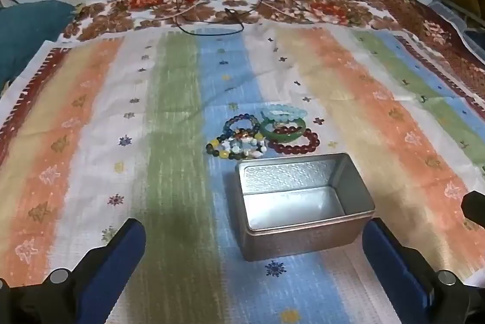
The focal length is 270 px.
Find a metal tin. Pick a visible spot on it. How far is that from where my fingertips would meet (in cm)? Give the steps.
Where the fingertips would meet: at (253, 216), depth ~ 13.1 cm
Metal tin: at (296, 204), depth ~ 33.5 cm
Forward = object depth - fingertip depth = 33.5 - 13.1 = 20.4 cm
Right of the fingertips ~ 5.5 cm
Down from the fingertips ~ 3.9 cm
Total distance = sqrt(forward**2 + right**2 + down**2) = sqrt(20.4**2 + 5.5**2 + 3.9**2) = 21.5 cm
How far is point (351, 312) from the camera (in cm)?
22.6
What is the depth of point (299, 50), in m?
0.658
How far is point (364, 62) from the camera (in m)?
0.656
